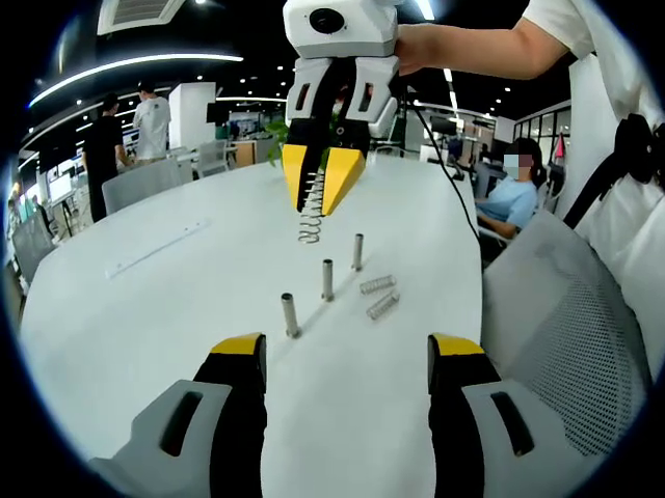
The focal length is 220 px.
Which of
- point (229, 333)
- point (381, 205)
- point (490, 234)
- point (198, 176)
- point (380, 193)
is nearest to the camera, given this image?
point (229, 333)

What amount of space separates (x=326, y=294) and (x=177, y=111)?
6146 mm

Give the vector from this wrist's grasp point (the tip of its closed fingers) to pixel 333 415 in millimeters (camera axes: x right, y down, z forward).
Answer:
(-11, 89, 30)

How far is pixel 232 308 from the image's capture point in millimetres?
246

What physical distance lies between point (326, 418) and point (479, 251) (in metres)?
0.42

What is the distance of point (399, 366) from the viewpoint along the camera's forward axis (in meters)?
0.19

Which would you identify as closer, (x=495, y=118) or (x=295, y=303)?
(x=295, y=303)

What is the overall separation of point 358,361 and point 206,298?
21.7 cm

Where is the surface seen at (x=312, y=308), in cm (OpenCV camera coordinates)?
(-3.7, 8.0, 26.0)

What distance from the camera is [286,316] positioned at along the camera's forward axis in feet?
0.67

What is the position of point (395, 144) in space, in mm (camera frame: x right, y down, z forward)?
(479, -890, 1805)

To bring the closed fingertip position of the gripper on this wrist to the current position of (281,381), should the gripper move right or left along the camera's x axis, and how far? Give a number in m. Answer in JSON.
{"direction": "left", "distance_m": 0.061}

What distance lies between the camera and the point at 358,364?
19.5 centimetres

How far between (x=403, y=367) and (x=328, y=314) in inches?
4.24

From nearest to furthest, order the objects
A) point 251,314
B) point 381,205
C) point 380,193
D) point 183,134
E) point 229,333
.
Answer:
1. point 229,333
2. point 251,314
3. point 381,205
4. point 380,193
5. point 183,134

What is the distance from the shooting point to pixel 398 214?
552mm

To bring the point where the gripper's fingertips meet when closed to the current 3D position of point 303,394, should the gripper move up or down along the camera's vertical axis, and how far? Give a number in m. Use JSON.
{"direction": "down", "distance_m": 0.078}

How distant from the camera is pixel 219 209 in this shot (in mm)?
545

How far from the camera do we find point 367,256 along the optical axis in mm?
369

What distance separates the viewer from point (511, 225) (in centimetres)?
81.9

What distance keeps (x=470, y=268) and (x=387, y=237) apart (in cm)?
17.5

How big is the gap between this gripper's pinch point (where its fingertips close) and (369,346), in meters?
0.12

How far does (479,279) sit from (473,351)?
0.30 meters

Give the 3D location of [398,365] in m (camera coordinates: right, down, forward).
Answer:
(0.057, 0.124, 0.193)

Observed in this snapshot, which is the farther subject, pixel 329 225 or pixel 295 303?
pixel 329 225

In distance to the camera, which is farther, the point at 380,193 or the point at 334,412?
the point at 380,193

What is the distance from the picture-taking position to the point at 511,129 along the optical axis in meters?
3.72
